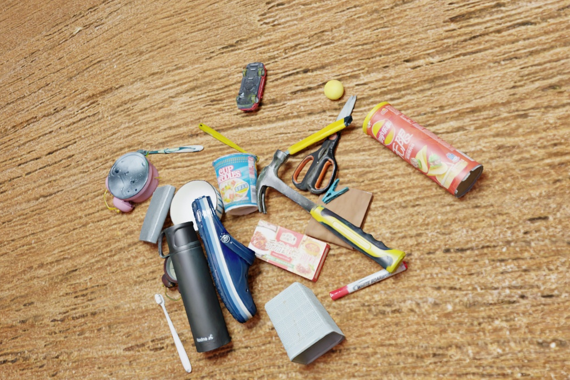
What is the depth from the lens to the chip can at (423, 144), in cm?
90.8
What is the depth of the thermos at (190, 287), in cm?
97.8
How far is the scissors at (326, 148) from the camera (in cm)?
102.5
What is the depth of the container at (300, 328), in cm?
88.8
